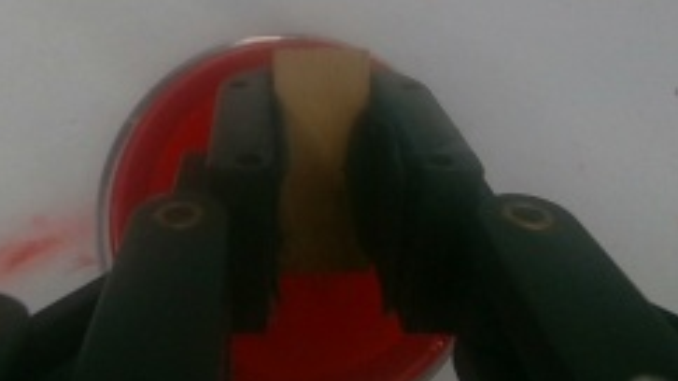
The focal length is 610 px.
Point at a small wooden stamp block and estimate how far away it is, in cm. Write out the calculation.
Pixel: (320, 152)
Edges: (324, 46), (324, 273)
Span in pixels = 273 − 46 = 227 px
Actual span ≈ 3.5 cm
Distance = focal length × actual span ÷ span in pixels = 610 × 3.5 ÷ 227 = 9.4 cm
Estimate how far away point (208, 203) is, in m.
0.075
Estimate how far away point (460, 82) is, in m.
0.154
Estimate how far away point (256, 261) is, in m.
0.076
